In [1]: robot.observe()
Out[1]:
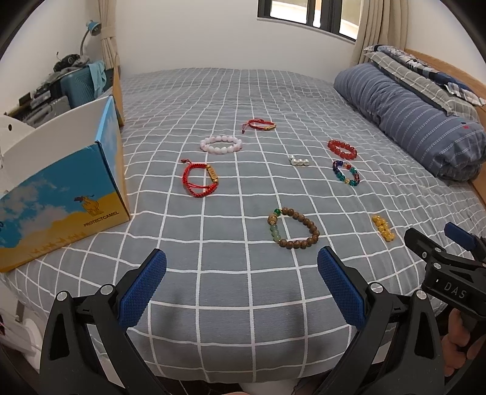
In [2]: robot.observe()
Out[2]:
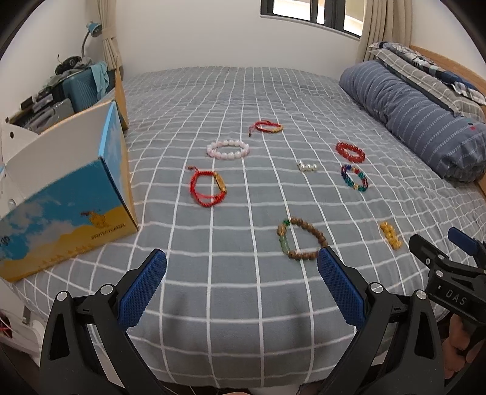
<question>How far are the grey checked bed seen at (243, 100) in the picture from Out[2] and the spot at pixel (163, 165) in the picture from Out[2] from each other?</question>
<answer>Estimated: 456 mm.</answer>
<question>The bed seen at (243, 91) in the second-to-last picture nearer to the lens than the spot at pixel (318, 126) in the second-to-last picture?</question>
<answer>no</answer>
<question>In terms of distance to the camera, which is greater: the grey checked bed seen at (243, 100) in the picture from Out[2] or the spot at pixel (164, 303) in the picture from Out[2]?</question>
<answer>The grey checked bed seen at (243, 100) in the picture from Out[2] is farther.</answer>
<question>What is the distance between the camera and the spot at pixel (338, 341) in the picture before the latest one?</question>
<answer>Close to 119 mm.</answer>
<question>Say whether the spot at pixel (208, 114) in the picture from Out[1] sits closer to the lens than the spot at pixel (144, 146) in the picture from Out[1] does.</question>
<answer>no</answer>
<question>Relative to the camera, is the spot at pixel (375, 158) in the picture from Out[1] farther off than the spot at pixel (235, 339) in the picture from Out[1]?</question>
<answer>yes</answer>
